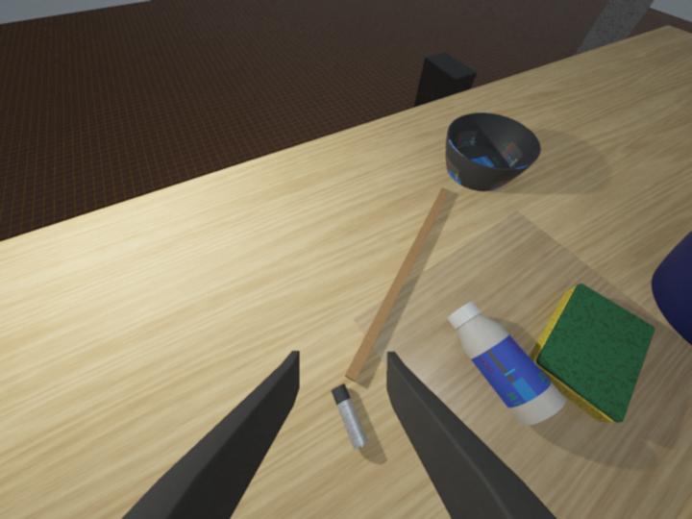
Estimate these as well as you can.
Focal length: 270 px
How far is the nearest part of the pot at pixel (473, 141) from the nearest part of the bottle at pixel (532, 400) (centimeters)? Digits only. 17.8
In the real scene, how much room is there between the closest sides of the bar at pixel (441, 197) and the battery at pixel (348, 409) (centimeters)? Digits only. 0.6
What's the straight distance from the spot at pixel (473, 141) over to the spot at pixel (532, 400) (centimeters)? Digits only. 37.0
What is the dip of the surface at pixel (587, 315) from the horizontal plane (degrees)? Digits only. 0
